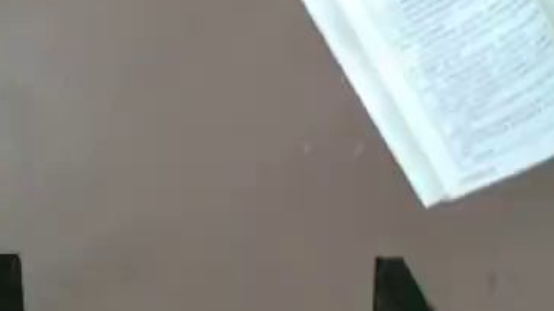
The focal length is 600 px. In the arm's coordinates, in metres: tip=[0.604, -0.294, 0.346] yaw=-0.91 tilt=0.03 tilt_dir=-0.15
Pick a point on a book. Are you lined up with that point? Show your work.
Book: at (523, 63)
Spot straight below the gripper: (223, 86)
Error right in the image ≈ 0.236 m
Error up in the image ≈ 0.022 m
Image right, in the arm's axes = (cos(yaw), sin(yaw)) = (cos(-0.91), sin(-0.91)) = (0.614, -0.790)
Image up, in the arm's axes = (-sin(yaw), cos(yaw)) = (0.790, 0.614)
Move = error right × image right + error up × image up = 0.236 × (0.614, -0.790) + 0.022 × (0.790, 0.614) = (0.162, -0.173) m
Target = tip + move = (0.604, -0.294) + (0.162, -0.173) = (0.766, -0.467) m
Length of the move = √(0.162² + (-0.173)²) = 0.237 m
Lined up (within 0.02 m)? 0.237 ≥ 0.02, so no
